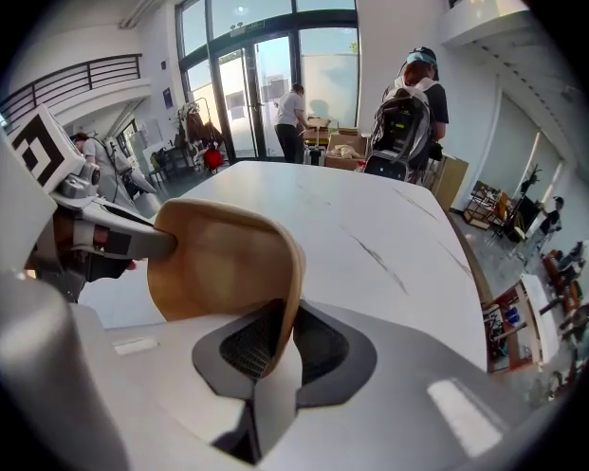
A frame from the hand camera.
- How far is the point at (187, 123) from where the picture was taken? Write numbers in words.
- One hundred eighty centimetres
- Compute the norm of the vector from the point at (176, 176) to the point at (331, 226). Write numbers in words.
- Four hundred three centimetres
- Given the point at (176, 176) and the point at (418, 223), return the one closer to the camera.
- The point at (418, 223)
- So how far away from us is the point at (331, 226) in this picture? Write numbers in words.
- Twenty-three centimetres
- What's nearer the camera in this picture, the point at (377, 185) or the point at (251, 152)?
- The point at (377, 185)
